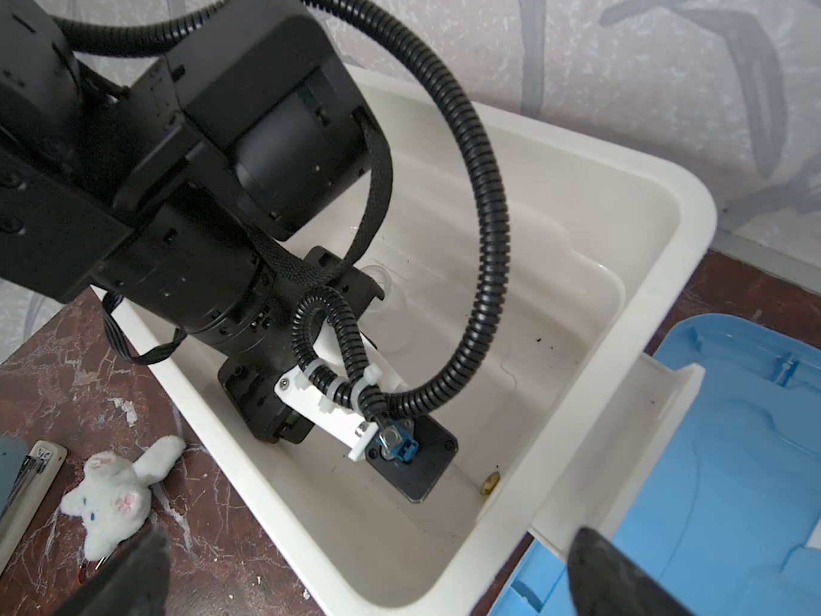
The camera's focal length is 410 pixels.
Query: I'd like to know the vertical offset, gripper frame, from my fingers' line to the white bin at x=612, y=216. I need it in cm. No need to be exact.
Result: 3 cm up.
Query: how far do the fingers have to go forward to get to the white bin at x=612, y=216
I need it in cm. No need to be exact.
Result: ~16 cm.
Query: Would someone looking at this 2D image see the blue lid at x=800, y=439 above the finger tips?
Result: Yes.
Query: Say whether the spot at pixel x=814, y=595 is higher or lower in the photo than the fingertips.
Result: Lower.
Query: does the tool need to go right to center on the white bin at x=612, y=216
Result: Yes.
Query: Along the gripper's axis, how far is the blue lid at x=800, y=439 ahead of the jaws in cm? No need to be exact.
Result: ~14 cm.
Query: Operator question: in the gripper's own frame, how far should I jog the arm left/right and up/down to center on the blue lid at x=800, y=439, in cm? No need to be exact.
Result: 29 cm right, 10 cm down.
